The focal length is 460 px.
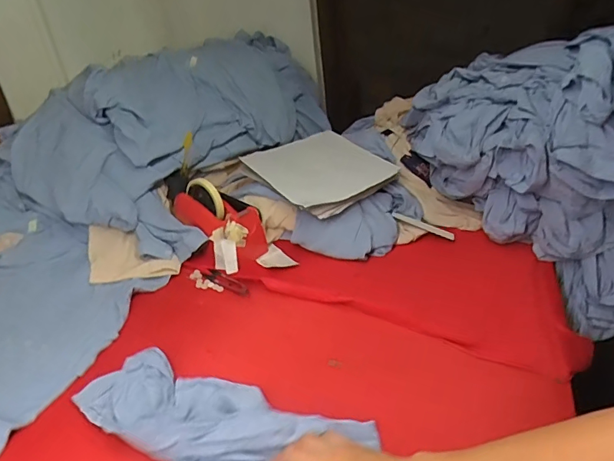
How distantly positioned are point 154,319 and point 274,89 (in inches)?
26.12

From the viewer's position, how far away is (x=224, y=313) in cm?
70.1

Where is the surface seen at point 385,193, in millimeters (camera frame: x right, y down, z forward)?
(149, -71, 872)

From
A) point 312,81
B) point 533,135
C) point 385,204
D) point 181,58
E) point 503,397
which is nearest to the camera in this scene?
point 503,397

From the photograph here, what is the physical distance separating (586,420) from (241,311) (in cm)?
45.7

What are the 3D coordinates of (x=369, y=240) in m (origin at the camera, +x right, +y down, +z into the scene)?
(0.108, 0.018, 0.798)

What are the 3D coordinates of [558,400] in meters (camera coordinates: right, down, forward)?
(0.296, 0.200, 0.542)

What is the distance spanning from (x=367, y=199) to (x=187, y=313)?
37.7cm

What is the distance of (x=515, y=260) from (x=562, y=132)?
0.230 metres

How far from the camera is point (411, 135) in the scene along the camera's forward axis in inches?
37.67

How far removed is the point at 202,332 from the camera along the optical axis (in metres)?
0.668

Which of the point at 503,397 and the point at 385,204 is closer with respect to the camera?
the point at 503,397

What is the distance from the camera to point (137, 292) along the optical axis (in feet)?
2.455

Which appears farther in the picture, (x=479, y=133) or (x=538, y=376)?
(x=479, y=133)

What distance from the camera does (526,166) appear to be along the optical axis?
71.0 cm

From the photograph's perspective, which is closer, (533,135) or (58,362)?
(58,362)

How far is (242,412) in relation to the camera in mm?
500

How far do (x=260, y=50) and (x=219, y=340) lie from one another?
81.5 cm

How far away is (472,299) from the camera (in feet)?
2.319

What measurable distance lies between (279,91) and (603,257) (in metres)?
0.776

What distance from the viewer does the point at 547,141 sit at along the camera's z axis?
2.252 ft

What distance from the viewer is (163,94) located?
95.9cm

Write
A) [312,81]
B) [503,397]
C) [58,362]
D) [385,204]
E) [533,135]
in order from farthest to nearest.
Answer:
[312,81] > [385,204] > [533,135] > [58,362] > [503,397]
